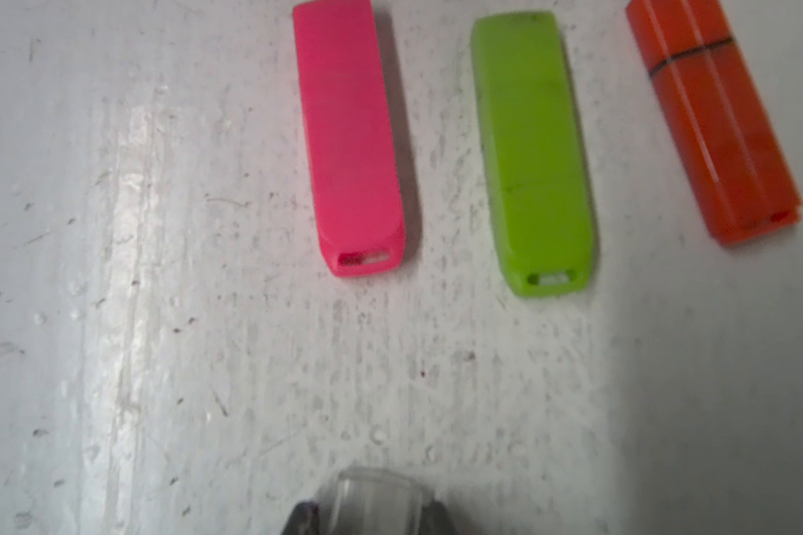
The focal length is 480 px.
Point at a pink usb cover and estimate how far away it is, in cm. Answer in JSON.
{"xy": [350, 145], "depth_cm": 9.9}
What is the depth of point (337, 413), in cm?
10.0
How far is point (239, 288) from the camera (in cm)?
10.4
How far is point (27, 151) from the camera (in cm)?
11.0
